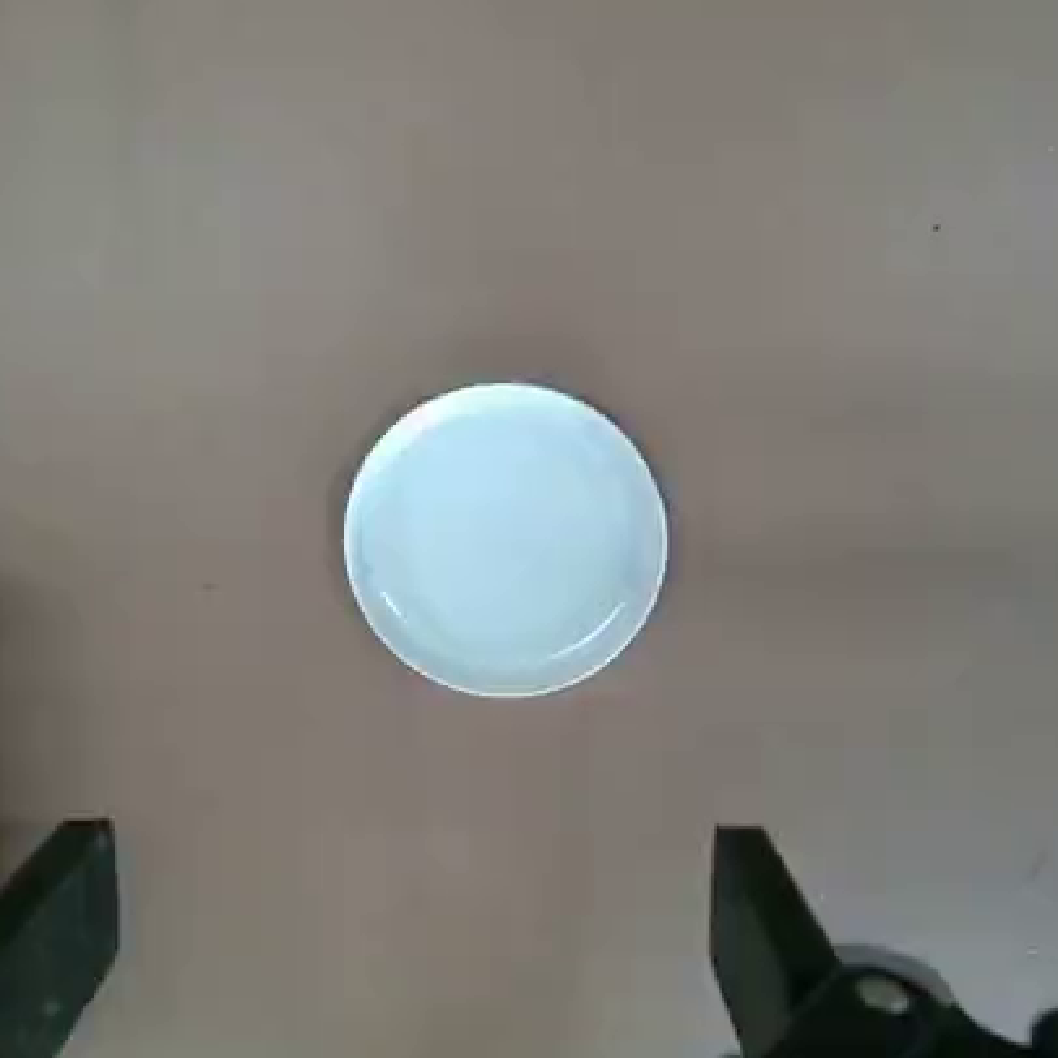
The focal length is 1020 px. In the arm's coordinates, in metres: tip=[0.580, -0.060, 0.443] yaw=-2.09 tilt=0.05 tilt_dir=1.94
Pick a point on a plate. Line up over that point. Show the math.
Plate: pixel (509, 538)
Where the gripper would land: (495, 475)
Offset right in the image: about 0.008 m
Offset up in the image: about -0.037 m
Image right, in the arm's axes = (cos(yaw), sin(yaw)) = (cos(-2.09), sin(-2.09)) = (-0.496, -0.868)
Image up, in the arm's axes = (-sin(yaw), cos(yaw)) = (0.868, -0.496)
Move = offset right * image right + offset up * image up = 0.008 * (-0.496, -0.868) + (-0.037) * (0.868, -0.496) = (-0.036, 0.011) m
Target = tip + move = (0.580, -0.060) + (-0.036, 0.011) = (0.544, -0.049) m
Length of the move = sqrt((-0.036)^2 + 0.011^2) = 0.038 m
Lined up to begin with (within 0.02 m)? 0.038 >= 0.02, so no
